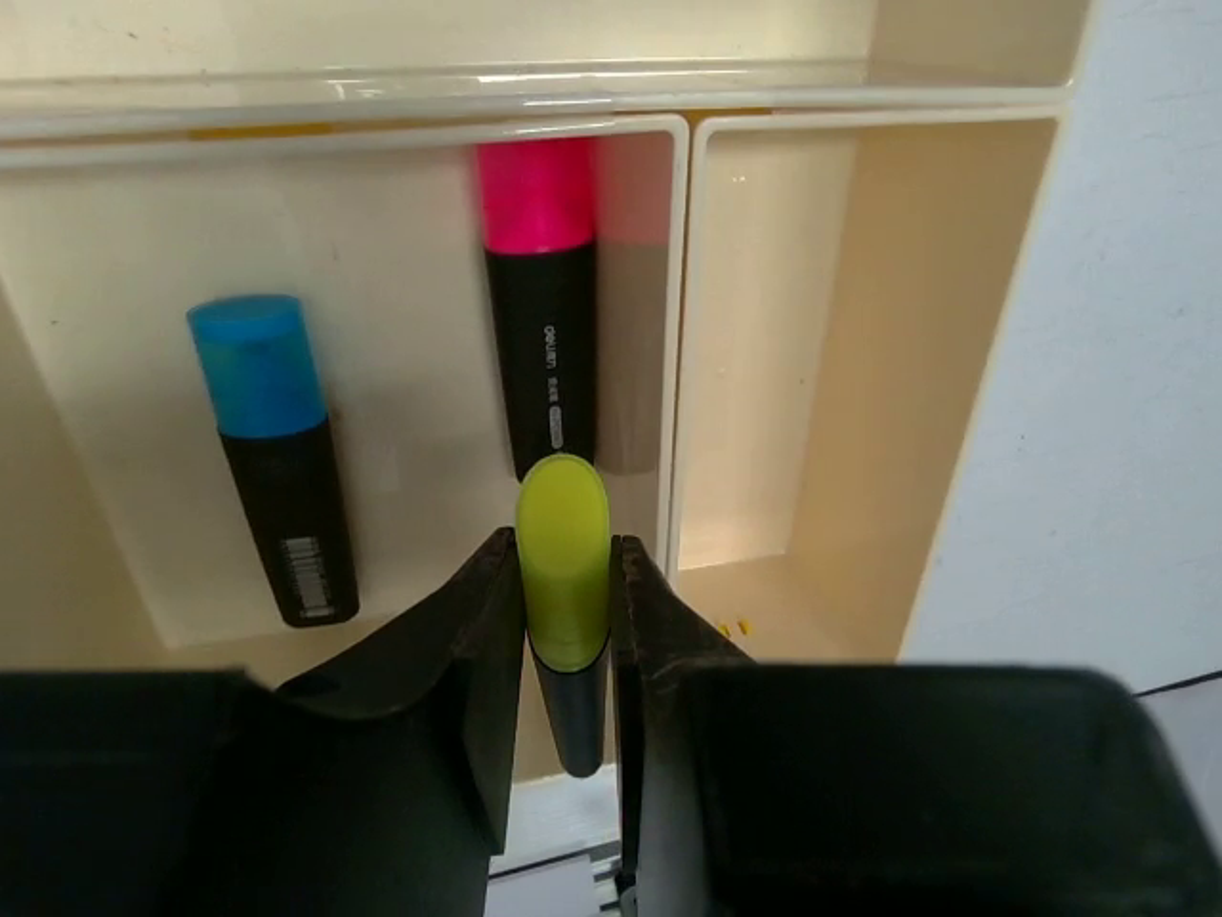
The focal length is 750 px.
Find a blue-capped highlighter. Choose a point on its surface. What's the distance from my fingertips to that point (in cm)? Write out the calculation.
Where the fingertips would meet: pixel (569, 550), depth ≈ 14.9 cm
Blue-capped highlighter: pixel (268, 449), depth ≈ 19.1 cm
Ahead = object depth − fingertip depth = 19.1 − 14.9 = 4.2 cm
Right of the fingertips ≈ -7.9 cm
Down from the fingertips ≈ -2.1 cm
Distance = √(ahead² + right² + down²) = √(4.2² + (-7.9)² + (-2.1)²) = 9.2 cm
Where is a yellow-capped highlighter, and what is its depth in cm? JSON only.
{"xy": [564, 574], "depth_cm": 13.5}
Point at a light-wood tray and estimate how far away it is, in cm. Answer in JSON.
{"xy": [678, 344], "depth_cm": 14.8}
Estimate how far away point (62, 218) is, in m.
0.170
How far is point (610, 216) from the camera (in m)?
0.175
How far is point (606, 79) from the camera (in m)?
0.176
